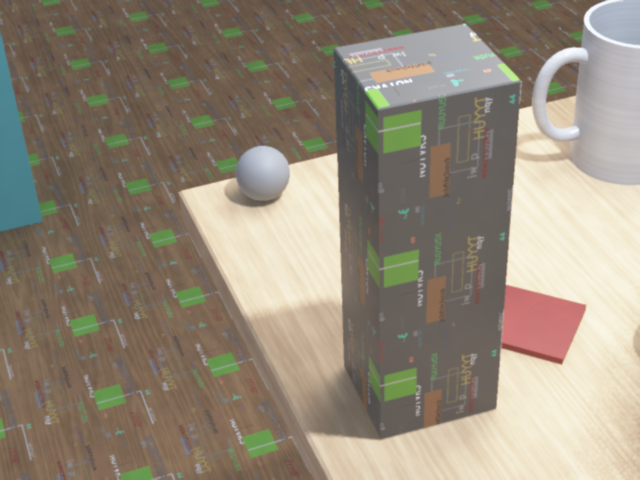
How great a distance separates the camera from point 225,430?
169.3cm

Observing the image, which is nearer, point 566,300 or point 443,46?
point 443,46

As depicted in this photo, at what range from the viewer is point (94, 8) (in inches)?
112.43

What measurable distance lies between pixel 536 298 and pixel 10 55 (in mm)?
2158

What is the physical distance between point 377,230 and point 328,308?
18.8cm

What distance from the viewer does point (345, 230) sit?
2.073 feet

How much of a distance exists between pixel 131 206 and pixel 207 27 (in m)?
0.740

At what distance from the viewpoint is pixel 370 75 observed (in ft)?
1.811

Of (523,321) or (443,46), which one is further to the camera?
(523,321)

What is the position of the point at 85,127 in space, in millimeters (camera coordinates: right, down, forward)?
(-486, -233, 2399)

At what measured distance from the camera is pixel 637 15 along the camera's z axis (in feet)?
2.793

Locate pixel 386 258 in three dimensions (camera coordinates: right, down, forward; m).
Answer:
(0.033, 0.009, 0.580)

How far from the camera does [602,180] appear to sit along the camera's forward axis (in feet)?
2.808

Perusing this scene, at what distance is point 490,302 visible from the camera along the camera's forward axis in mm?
621

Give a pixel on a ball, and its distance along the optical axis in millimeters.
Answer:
[262, 173], 825 millimeters

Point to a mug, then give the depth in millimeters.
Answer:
[601,95], 820 millimeters

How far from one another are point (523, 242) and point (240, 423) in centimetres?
97.6

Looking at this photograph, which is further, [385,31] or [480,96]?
[385,31]

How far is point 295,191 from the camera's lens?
86.0 cm
